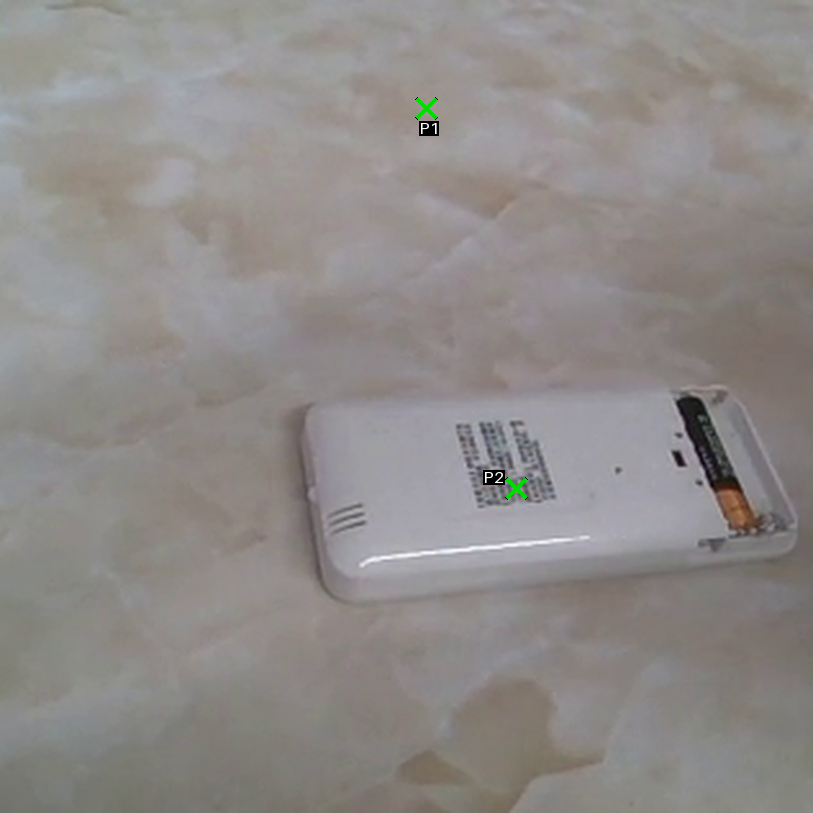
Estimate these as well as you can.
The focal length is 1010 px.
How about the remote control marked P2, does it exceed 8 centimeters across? nope
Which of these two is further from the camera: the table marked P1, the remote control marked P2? the table
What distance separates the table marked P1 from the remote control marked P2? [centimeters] 18.4 centimeters
